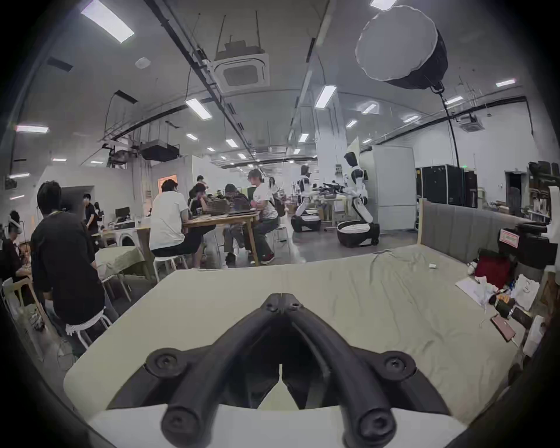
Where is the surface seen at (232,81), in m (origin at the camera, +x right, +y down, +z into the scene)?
(-0.906, -2.714, 2.287)

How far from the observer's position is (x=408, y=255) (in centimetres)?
91.8

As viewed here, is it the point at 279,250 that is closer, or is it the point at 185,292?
the point at 185,292

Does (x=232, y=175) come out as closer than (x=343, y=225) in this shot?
No

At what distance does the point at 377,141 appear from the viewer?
275.44 inches

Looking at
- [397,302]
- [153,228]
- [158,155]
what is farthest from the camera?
[158,155]

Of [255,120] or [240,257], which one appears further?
[255,120]

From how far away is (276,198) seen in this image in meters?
2.369

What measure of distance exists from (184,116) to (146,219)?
5.904 meters

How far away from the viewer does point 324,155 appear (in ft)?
18.340

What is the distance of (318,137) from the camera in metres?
5.473

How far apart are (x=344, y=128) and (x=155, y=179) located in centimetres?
824.7

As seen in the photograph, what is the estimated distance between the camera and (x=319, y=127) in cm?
537.2

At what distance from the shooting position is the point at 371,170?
2.938 meters

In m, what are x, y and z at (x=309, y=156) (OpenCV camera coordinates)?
(1.423, -3.402, 7.752)

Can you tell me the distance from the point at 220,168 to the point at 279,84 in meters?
4.973

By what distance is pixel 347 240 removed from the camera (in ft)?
8.304

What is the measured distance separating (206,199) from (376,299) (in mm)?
2508

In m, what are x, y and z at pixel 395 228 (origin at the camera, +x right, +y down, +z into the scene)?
(2.371, 0.079, 2.882)

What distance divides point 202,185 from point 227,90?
6.967 ft

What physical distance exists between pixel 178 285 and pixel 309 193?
3.224 m

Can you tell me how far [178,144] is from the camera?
5.921 meters

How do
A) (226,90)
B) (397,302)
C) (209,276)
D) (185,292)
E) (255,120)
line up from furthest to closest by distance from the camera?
(255,120) → (226,90) → (209,276) → (185,292) → (397,302)
